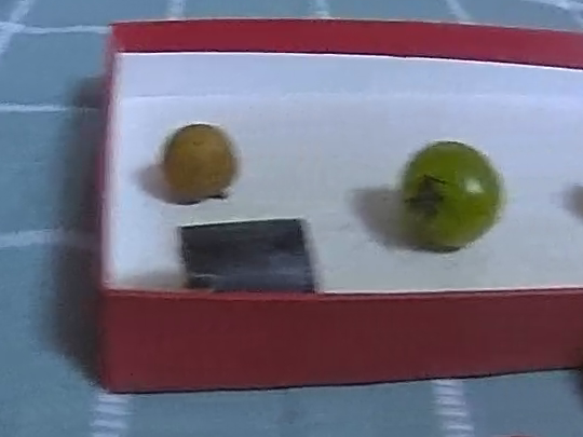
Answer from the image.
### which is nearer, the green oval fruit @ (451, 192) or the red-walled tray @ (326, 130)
green oval fruit

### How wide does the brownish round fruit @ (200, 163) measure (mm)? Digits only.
25

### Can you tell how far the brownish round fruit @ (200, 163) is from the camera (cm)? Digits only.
26.4

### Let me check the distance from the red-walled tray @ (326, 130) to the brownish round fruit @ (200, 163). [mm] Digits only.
78

